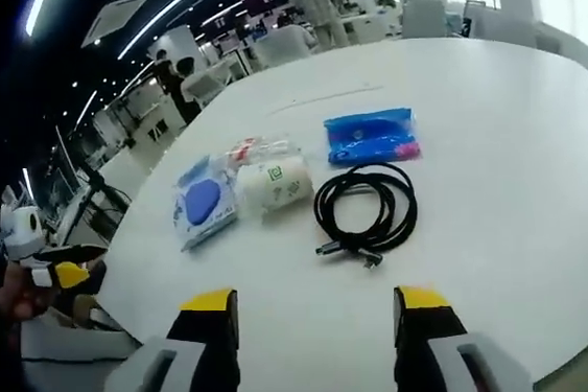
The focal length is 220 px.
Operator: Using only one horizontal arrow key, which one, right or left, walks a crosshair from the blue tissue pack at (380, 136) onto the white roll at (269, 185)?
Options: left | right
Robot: left
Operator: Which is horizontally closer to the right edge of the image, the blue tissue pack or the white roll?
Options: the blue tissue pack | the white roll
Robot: the blue tissue pack
